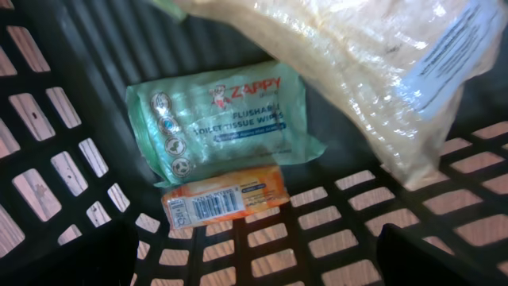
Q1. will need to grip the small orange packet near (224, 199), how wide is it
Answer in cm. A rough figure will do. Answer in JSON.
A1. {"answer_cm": 3}

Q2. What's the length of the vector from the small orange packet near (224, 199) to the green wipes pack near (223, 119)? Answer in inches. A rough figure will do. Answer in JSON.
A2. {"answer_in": 2}

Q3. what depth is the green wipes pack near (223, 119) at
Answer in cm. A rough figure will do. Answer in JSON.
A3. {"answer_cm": 17}

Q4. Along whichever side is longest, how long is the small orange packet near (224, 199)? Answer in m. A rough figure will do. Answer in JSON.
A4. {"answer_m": 0.07}

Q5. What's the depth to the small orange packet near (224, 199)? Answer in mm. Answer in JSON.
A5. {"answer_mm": 155}

